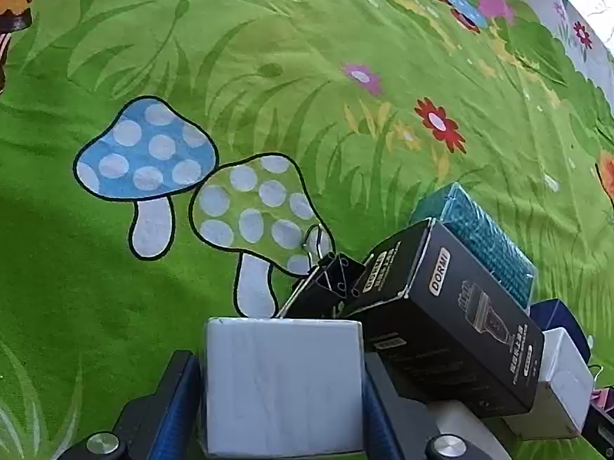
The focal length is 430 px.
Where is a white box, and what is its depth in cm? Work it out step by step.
Location: (282, 382)
Endpoints: (204, 388), (362, 388)
Apparent size = 362 - 204 = 158 px
Real size ≈ 3.8 cm
Depth = focal length * real size / apparent size = 430 * 3.8 / 158 = 10.3 cm
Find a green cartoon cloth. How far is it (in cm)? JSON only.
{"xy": [56, 97], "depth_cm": 14.3}
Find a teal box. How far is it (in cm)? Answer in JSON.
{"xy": [450, 204], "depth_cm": 17.5}
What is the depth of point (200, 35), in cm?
18.3
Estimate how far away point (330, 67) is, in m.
0.211
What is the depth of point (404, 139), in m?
0.217
